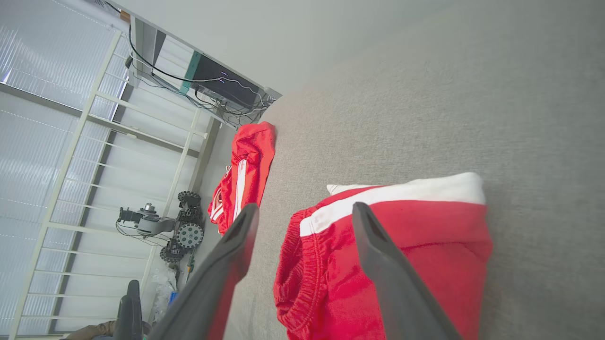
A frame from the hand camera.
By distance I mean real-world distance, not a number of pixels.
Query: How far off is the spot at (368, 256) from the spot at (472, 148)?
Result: 0.150 meters
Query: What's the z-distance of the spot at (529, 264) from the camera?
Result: 0.129 meters
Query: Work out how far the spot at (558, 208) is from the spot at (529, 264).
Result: 0.036 meters
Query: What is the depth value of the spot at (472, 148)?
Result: 0.176 meters
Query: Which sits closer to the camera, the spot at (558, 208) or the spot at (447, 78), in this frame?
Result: the spot at (558, 208)
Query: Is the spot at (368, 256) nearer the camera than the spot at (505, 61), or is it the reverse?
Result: the spot at (368, 256)
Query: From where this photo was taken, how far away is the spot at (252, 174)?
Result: 0.438 meters
